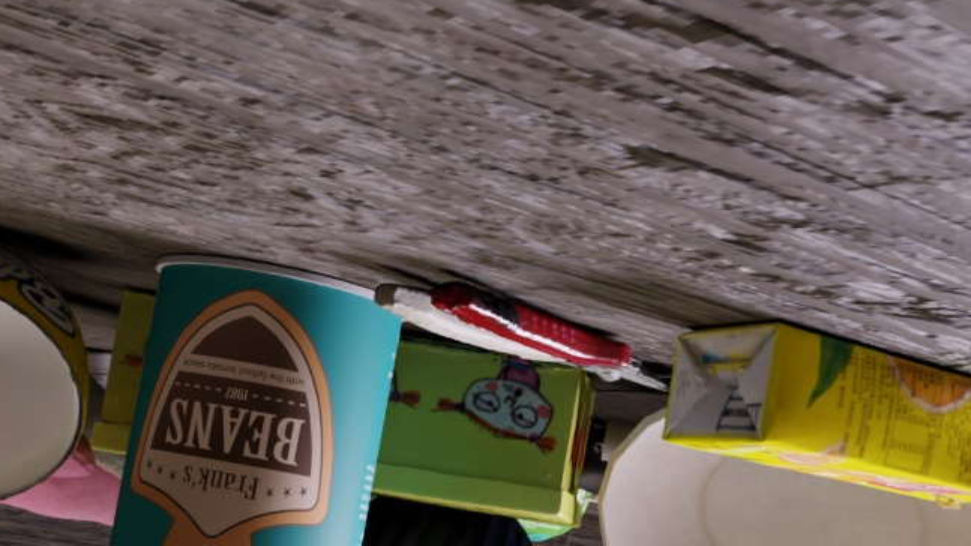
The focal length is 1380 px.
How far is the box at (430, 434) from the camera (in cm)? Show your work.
Opposite edges: (106, 373), (584, 463)
Physical size ≈ 23.4 cm
Apparent size = √((584 - 106)² + (463 - 373)²) = 486 px
Depth = focal length · physical size / apparent size = 1380 · 23.4 / 486 = 66.4 cm
